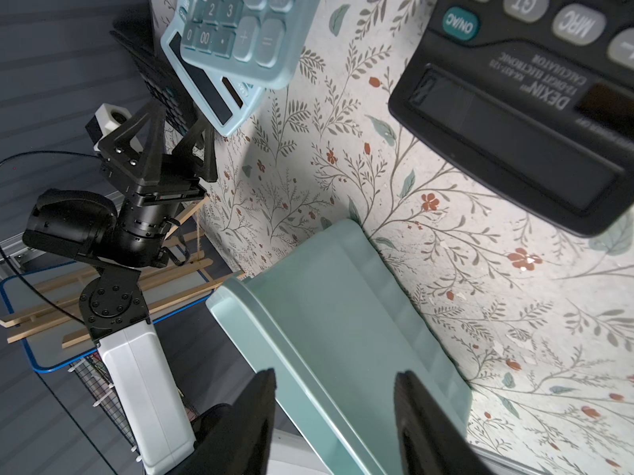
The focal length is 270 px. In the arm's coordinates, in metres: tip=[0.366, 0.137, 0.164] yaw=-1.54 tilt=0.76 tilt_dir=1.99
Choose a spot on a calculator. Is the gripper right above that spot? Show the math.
Calculator: at (564, 97)
Going straight down, the gripper lands at: (490, 189)
Error right in the image ≈ 0.017 m
Error up in the image ≈ 0.066 m
Image right, in the arm's axes = (cos(yaw), sin(yaw)) = (cos(-1.54), sin(-1.54)) = (0.031, -1.000)
Image up, in the arm's axes = (-sin(yaw), cos(yaw)) = (1.000, 0.031)
Move = error right · image right + error up · image up = 0.017 · (0.031, -1.000) + 0.066 · (1.000, 0.031) = (0.067, -0.015) m
Goal = tip + move = (0.366, 0.137) + (0.067, -0.015) = (0.433, 0.122) m
Length of the move = √(0.067² + (-0.015)²) = 0.069 m
Lined up (within 0.02 m)? 0.069 ≥ 0.02, so no
